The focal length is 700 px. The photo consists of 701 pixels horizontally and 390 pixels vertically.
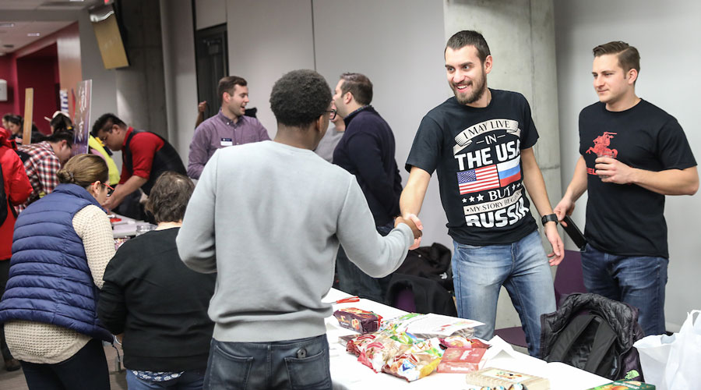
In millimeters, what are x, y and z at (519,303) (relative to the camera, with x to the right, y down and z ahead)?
(695, 444, 2885)

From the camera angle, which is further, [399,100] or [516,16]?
[399,100]

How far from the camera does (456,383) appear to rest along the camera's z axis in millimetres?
2041

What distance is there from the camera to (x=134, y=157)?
5.66 m

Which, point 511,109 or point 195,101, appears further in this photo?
point 195,101

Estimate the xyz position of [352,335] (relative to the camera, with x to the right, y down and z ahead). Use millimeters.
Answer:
(7, 494, 2459)

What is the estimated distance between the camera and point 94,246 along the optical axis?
2736mm

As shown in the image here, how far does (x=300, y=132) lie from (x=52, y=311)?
4.88 feet

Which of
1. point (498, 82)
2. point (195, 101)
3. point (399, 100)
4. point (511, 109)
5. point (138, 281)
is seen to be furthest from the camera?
point (195, 101)

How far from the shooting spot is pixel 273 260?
1725mm

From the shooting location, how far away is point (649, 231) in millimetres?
2994

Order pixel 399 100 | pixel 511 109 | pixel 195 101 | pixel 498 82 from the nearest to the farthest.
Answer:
pixel 511 109 < pixel 498 82 < pixel 399 100 < pixel 195 101

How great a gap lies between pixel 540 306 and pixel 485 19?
6.71ft

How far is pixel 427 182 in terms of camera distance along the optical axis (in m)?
2.69

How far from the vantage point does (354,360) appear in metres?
2.28

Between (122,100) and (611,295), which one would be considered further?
(122,100)

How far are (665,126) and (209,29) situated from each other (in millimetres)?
8073

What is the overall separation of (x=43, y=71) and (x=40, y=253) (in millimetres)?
18747

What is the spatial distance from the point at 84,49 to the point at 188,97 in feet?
12.0

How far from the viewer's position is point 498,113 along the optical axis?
2812 mm

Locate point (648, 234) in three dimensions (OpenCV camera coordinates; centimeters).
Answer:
(127, 17, 299)

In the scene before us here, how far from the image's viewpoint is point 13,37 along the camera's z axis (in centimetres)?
1633

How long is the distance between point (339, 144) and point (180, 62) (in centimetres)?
731
